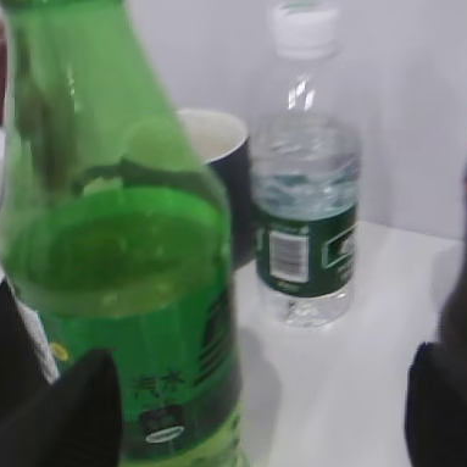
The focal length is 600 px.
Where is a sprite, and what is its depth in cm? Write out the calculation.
Location: (124, 306)
Opposite edges: (18, 299), (231, 280)
Size in pixels = √((231 - 18)² + (299 - 280)²) = 214 px
Real size ≈ 5.2 cm
Distance from the camera = focal length · real size / size in pixels = 600 · 5.2 / 214 = 14.6 cm
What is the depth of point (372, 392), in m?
0.303
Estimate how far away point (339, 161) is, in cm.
28.7
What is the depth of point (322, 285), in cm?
32.3
